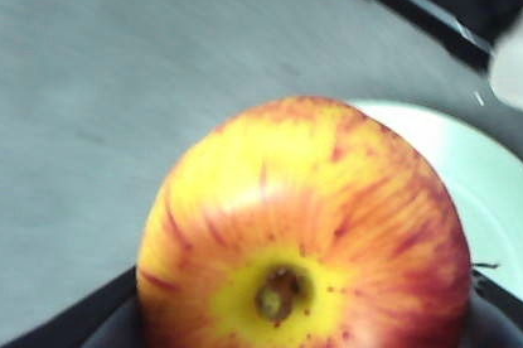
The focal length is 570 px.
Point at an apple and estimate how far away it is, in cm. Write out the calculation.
Location: (303, 264)
Endpoints: (137, 272), (469, 268)
Apparent size = √((469 - 137)² + (272 - 268)²) = 332 px
Actual size ≈ 6.4 cm
Distance = focal length · actual size / apparent size = 570 · 6.4 / 332 = 11.0 cm
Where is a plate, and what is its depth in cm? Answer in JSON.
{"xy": [518, 230], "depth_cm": 27.9}
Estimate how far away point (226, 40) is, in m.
0.338
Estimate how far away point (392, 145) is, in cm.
10.6
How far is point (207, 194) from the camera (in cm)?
10.3
